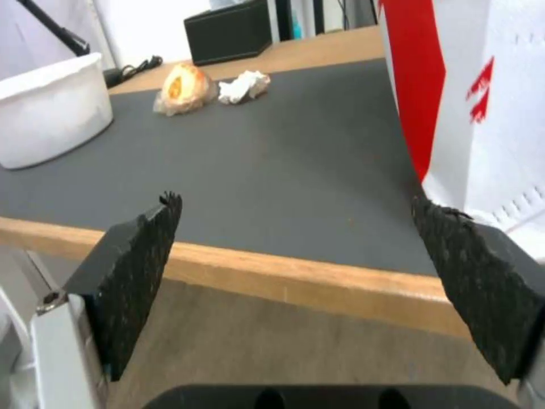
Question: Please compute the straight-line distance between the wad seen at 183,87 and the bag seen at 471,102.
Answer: Estimated: 44.1 cm.

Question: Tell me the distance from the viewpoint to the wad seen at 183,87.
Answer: About 48.1 cm from the camera.

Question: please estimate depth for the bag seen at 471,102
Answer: Roughly 14.4 cm from the viewpoint.

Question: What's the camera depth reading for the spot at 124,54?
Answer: Roughly 103.8 cm from the viewpoint.

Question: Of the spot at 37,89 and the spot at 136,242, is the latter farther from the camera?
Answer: No.

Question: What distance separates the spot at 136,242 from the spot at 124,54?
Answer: Around 116.2 cm.

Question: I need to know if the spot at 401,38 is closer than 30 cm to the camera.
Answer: Yes.

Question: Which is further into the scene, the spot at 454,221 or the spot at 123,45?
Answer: The spot at 123,45 is further away.

